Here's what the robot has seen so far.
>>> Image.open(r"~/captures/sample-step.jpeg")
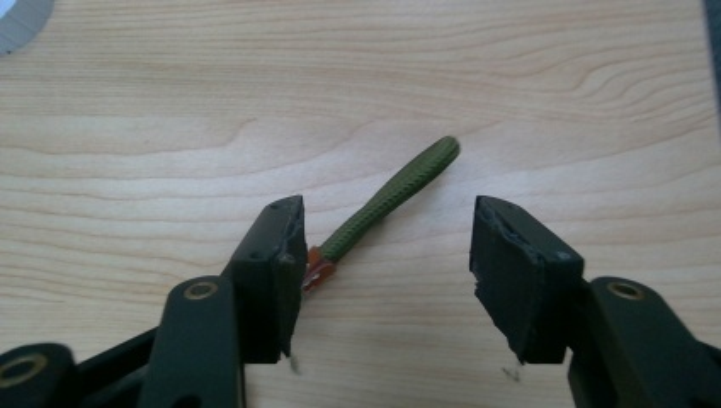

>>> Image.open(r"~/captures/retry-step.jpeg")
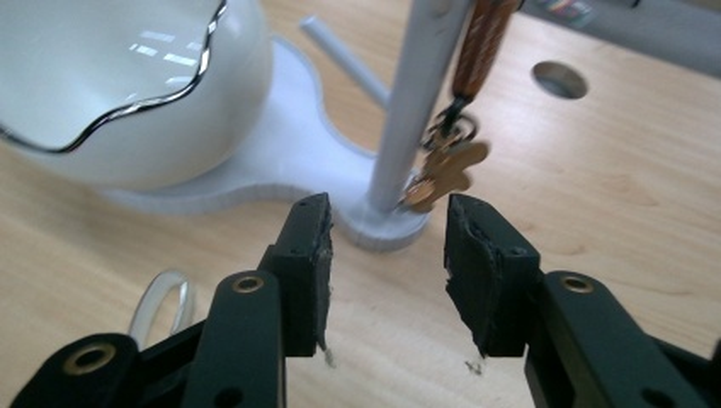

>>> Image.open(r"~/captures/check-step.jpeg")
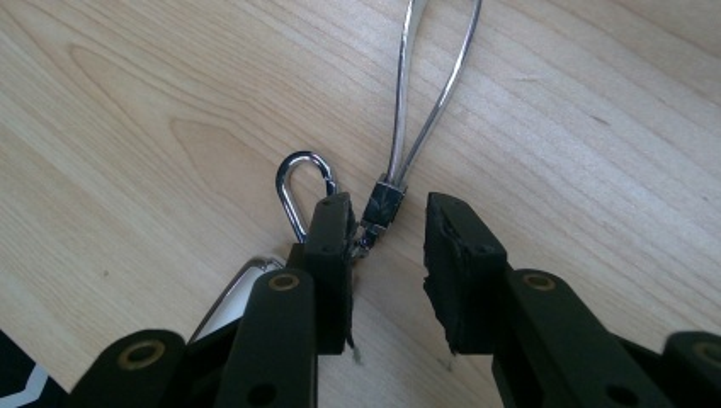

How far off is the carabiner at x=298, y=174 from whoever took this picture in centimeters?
I'd estimate 13.4 cm.

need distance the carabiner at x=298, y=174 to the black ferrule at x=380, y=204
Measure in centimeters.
I'd say 3.4 cm.

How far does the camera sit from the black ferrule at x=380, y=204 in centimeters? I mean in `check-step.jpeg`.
11.8 cm, roughly.

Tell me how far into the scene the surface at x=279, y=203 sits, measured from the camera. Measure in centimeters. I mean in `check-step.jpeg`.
I'd estimate 13.6 cm.

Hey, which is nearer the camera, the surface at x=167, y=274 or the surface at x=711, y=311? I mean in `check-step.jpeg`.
I'd say the surface at x=711, y=311.

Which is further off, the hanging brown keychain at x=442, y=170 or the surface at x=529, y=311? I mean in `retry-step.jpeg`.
The hanging brown keychain at x=442, y=170 sits farther back.

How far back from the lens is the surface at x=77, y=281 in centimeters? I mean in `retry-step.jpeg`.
Maybe 18.8 cm.

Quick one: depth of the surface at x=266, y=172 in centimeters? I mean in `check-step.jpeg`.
Roughly 13.6 cm.

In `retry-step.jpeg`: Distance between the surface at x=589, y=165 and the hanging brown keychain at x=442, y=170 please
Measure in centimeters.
They're about 15.2 cm apart.

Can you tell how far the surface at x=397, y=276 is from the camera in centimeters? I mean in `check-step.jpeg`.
12.8 cm.

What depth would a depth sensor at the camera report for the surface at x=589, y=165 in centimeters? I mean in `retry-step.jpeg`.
Looks like 26.8 cm.

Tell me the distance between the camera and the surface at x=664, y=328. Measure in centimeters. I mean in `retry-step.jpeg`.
Looks like 20.7 cm.

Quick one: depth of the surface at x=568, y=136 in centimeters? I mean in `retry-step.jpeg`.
About 28.2 cm from the camera.

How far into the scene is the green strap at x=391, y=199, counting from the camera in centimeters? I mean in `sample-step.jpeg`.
Close to 13.6 cm.

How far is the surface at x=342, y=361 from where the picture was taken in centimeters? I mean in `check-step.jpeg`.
Depth: 13.3 cm.

